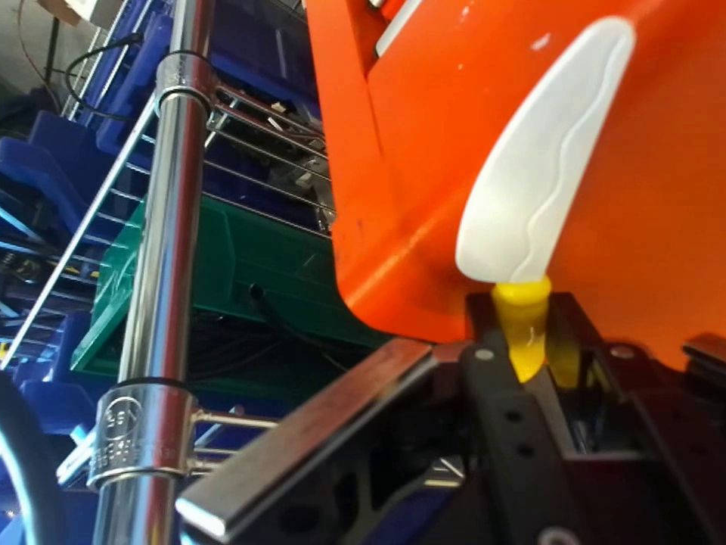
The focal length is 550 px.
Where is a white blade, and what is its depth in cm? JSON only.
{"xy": [546, 166], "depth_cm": 13.2}
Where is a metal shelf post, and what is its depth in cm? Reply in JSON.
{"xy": [165, 250], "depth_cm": 25.3}
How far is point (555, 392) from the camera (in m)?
0.148
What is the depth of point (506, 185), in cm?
13.5
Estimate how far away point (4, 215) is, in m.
0.436
